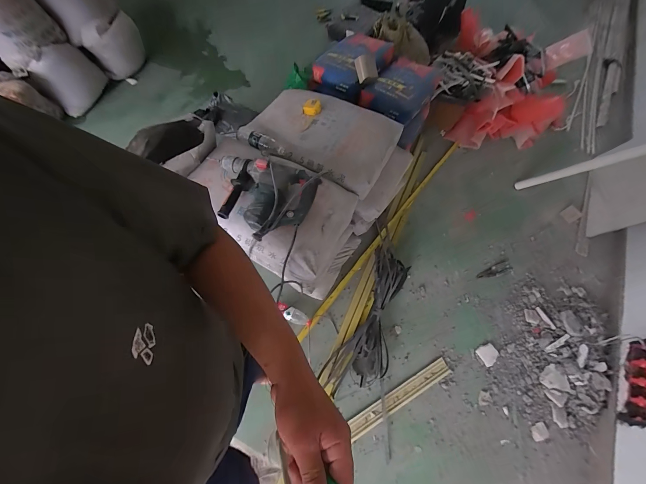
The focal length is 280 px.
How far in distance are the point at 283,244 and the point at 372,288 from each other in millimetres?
632

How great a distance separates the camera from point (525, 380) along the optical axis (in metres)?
1.29

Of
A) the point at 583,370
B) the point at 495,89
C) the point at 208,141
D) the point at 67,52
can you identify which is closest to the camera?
the point at 208,141

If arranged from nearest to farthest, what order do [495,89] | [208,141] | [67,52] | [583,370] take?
[208,141], [583,370], [495,89], [67,52]

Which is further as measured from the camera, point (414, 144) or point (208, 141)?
point (414, 144)

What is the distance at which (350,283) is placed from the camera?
143.6cm

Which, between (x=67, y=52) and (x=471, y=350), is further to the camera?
(x=67, y=52)

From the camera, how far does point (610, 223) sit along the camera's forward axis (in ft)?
4.72

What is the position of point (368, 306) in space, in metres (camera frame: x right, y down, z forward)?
(0.221, 0.319, 1.369)

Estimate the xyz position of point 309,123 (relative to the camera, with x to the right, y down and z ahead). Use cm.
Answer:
(-5.1, -46.7, 109.5)

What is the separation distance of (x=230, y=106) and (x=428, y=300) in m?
1.49

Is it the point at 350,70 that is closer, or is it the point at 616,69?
the point at 350,70

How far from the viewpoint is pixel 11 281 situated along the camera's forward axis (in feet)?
1.00

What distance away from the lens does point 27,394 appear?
33.3cm

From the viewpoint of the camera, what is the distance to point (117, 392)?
0.37 metres

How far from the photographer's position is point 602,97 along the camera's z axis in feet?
5.94

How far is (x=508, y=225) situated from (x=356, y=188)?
1.03 m

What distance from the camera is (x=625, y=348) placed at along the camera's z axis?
4.136 feet

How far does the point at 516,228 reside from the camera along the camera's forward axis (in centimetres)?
153.3

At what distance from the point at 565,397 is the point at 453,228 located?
900 mm

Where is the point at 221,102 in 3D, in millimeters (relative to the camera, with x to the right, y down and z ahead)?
(-555, -767, 1533)

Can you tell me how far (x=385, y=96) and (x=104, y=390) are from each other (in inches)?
52.52

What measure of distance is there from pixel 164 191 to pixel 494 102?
5.526ft
